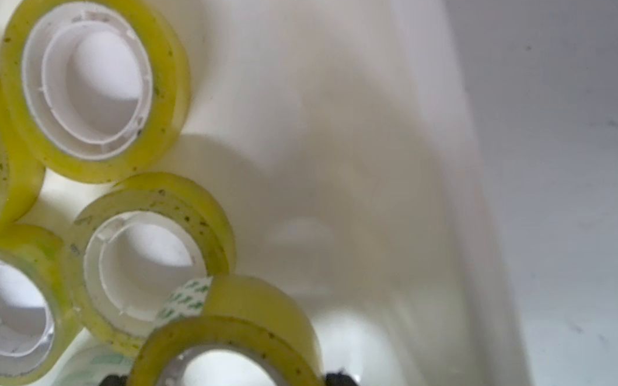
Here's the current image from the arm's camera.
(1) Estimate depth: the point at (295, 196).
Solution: 121 mm
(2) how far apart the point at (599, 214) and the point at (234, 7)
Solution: 118 mm
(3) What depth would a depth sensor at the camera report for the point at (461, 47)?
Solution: 119 mm
